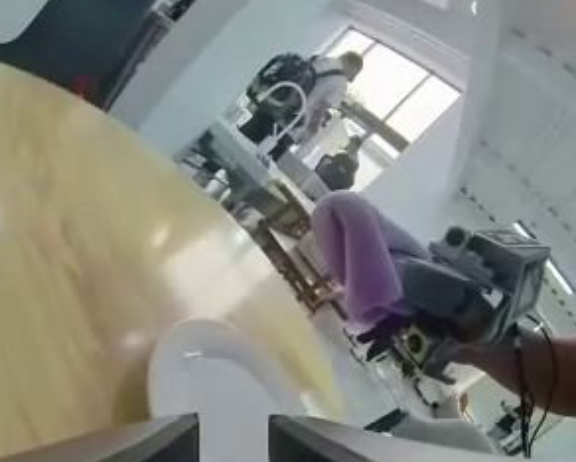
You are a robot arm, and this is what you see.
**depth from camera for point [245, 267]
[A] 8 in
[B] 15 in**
B

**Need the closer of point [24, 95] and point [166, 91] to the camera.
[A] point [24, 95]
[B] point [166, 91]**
A

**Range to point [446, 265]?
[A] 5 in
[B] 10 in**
B

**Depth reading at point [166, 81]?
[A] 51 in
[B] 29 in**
B

